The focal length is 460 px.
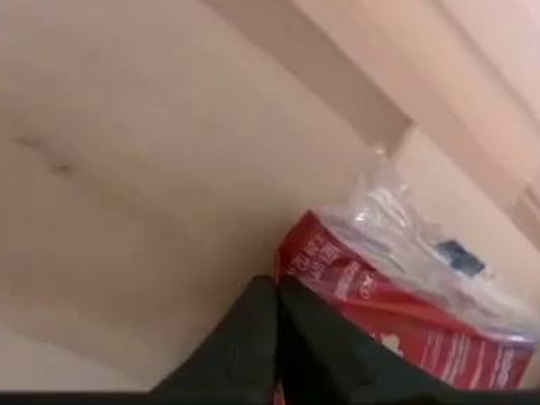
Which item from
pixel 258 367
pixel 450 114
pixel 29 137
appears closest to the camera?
pixel 258 367

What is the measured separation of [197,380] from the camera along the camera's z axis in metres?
0.059

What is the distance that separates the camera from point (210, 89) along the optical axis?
0.103 metres

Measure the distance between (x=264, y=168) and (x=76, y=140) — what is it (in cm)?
4.4

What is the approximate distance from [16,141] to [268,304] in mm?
59

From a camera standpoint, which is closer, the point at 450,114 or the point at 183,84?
the point at 183,84

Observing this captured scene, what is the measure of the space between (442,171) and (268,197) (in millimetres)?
57

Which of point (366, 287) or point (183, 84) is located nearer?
point (183, 84)

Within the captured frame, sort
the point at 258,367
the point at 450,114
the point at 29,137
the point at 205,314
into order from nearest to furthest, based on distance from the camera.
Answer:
the point at 258,367 < the point at 29,137 < the point at 205,314 < the point at 450,114

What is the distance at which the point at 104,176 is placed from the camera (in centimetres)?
9.6

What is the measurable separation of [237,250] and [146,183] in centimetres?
2.8

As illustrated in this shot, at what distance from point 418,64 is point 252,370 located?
98 mm

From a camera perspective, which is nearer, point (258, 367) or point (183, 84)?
point (258, 367)

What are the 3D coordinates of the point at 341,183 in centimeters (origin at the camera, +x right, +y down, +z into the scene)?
(1.8, -0.5, 12.3)

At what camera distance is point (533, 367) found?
0.558ft

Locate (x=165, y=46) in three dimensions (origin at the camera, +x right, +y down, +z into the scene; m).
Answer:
(-0.022, -0.033, 0.097)

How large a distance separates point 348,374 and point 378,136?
7.8 centimetres

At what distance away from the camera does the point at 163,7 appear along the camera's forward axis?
95 millimetres

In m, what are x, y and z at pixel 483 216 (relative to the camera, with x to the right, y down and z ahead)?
(0.067, 0.004, 0.150)

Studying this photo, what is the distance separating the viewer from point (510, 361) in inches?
6.25

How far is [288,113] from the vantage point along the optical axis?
0.113 meters

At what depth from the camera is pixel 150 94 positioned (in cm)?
9.7

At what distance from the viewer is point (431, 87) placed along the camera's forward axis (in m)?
0.131
